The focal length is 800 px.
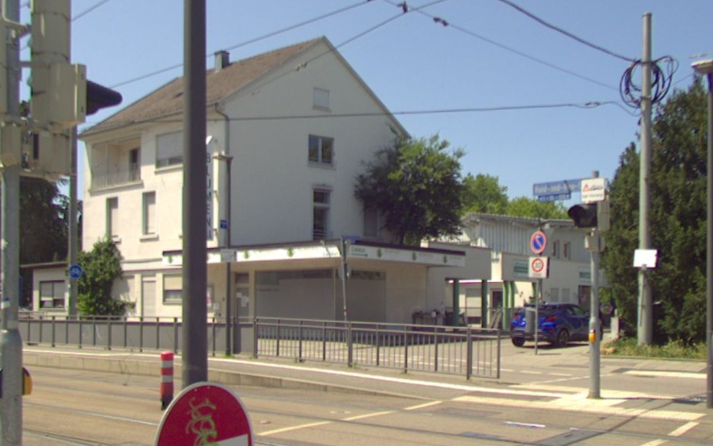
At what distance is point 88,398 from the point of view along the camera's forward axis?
12769 mm

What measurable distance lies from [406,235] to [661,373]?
21617 millimetres

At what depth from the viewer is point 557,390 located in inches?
532

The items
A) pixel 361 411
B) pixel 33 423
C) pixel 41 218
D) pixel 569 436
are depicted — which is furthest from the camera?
pixel 41 218

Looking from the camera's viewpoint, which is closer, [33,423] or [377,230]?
[33,423]

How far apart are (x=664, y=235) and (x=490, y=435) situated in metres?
14.8

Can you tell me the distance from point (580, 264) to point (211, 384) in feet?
142

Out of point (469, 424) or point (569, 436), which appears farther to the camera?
point (469, 424)

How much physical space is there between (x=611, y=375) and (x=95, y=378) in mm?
11249

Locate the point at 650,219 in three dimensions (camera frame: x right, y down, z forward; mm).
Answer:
(7679, -46, 21683)

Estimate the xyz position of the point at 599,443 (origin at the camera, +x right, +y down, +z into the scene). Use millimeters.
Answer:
(2635, 2340, 8748)

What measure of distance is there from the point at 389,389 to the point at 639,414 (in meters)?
4.26

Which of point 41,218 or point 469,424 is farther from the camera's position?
point 41,218

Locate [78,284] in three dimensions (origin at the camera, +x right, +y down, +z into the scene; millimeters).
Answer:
(-14239, 3059, 40004)

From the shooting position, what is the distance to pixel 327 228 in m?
38.9

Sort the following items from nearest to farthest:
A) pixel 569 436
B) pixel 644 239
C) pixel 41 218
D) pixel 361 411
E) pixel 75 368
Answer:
pixel 569 436, pixel 361 411, pixel 75 368, pixel 644 239, pixel 41 218

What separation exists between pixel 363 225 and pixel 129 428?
31.2 m

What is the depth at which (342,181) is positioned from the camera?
3963 centimetres

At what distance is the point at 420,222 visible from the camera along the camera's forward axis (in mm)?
38221

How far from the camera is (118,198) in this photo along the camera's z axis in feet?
131

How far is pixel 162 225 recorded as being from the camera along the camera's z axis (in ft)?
123

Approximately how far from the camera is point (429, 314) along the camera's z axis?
3640 centimetres

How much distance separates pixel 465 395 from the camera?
12992 mm
